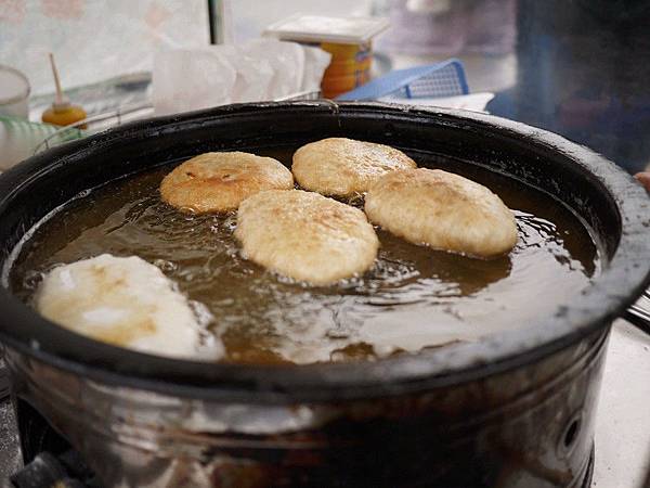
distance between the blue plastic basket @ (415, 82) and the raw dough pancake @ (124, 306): 719 millimetres
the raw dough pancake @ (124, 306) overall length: 123 millimetres
